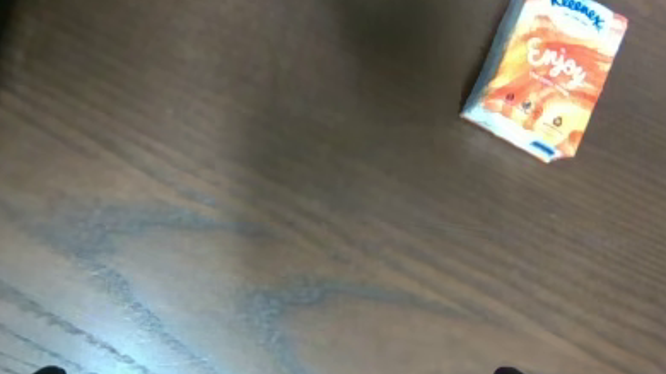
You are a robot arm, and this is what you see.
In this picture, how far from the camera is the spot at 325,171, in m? That's 0.272 meters.
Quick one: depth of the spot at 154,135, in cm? 25.9 centimeters or so.
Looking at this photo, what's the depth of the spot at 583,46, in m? That's 0.269 meters.
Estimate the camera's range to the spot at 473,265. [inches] Close to 11.0 inches.
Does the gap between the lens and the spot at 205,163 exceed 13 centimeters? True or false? true
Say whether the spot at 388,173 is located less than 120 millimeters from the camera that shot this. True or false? false
